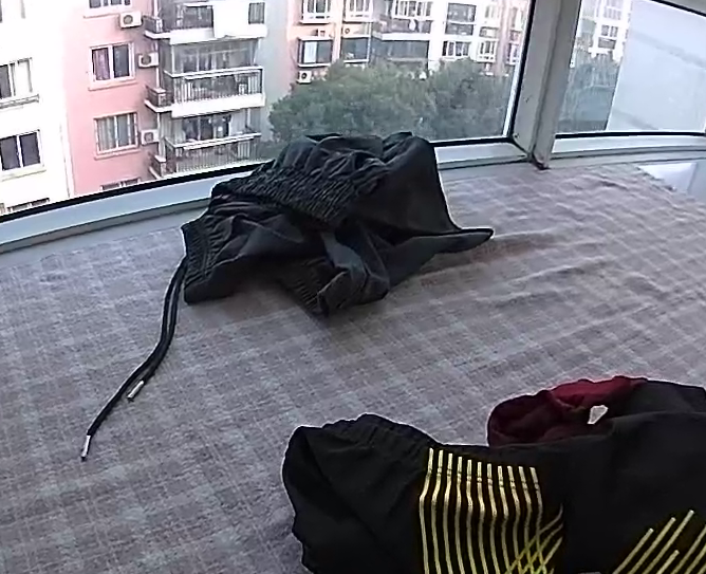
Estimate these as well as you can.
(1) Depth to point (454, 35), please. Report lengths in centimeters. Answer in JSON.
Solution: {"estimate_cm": 86.8}
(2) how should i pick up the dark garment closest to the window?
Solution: pinch a raised fold of the fabric and lift it slowly, keeping the loose cord from snagging.
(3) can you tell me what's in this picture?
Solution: two crumpled dark pieces of clothing, one with yellow stripes and a dark red part, are lying on a checked cloth by a window that looks out on apartment buildings and trees.
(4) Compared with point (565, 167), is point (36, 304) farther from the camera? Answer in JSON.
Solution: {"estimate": false}
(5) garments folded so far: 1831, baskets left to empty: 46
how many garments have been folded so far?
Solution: 1831 garments have been folded so far.
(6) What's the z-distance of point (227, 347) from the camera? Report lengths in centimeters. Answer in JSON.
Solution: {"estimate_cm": 53.4}
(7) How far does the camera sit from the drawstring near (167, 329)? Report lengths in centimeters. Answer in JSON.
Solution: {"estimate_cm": 53.8}
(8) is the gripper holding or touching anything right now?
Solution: no gripper can be seen in the photo, and nothing looks like it's being held.
